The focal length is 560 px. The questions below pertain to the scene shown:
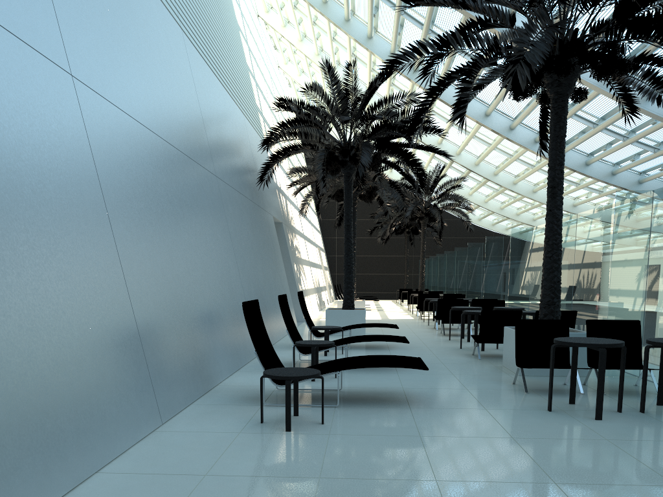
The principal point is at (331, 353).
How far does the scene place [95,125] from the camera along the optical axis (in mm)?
5349

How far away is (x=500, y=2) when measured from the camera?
8664 millimetres

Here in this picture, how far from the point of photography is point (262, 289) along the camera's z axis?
1220 cm

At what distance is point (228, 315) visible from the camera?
8811 millimetres

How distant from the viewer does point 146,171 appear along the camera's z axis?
6.49 metres

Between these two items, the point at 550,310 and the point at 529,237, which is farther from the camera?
the point at 529,237

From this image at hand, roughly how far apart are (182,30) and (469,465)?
30.5 ft

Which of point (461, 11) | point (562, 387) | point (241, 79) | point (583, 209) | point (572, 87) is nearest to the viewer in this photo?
point (562, 387)

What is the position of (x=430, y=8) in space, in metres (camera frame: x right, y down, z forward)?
(2.60, -9.04, 14.77)

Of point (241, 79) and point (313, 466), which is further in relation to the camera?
point (241, 79)

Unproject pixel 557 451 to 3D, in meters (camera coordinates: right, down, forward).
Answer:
(1.86, 0.81, 4.65)

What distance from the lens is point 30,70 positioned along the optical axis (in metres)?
4.36

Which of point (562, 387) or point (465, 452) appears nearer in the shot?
point (465, 452)

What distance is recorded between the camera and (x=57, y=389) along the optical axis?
151 inches

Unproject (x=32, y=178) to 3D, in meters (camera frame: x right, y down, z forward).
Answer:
(-2.15, -1.26, 4.07)

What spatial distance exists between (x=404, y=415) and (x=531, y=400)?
1746 mm

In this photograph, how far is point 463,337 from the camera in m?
13.5

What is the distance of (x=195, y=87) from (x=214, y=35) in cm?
399

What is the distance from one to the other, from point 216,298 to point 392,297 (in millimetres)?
31269

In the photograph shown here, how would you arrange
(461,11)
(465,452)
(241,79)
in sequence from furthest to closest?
(241,79) > (461,11) > (465,452)

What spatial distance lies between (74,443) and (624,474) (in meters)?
3.92

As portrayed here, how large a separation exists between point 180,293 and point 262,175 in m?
7.87

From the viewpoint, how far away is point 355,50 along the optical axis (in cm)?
2228
